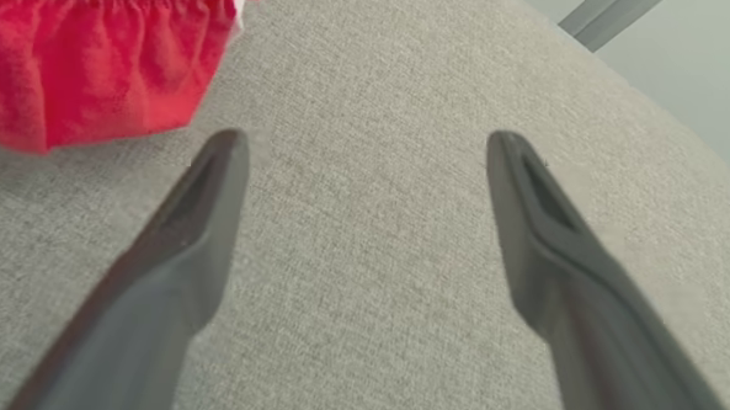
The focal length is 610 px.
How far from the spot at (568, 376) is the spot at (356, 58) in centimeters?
20.3 centimetres
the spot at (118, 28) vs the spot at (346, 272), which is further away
the spot at (346, 272)
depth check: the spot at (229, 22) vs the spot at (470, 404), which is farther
the spot at (470, 404)
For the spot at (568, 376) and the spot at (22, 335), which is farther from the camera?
the spot at (22, 335)
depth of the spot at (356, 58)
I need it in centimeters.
26.0 centimetres
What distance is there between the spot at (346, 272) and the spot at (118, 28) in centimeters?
11.0 centimetres
